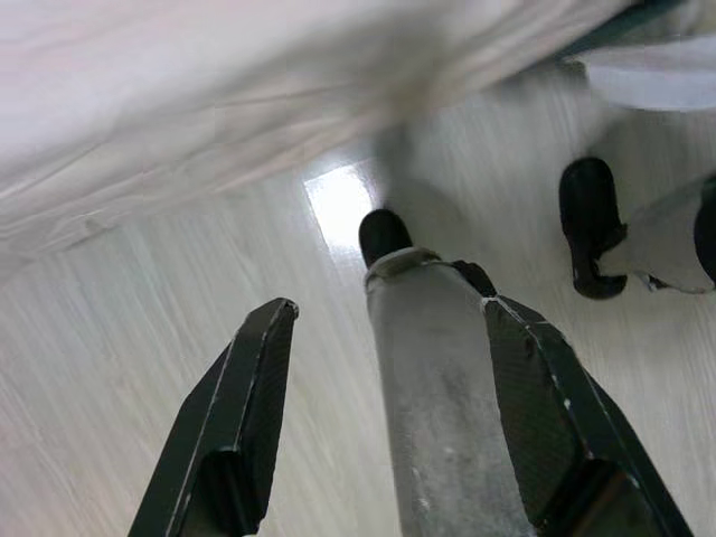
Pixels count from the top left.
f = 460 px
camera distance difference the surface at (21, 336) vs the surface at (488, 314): 650 millimeters
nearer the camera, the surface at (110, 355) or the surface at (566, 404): The surface at (566, 404)
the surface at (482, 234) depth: 648 millimeters
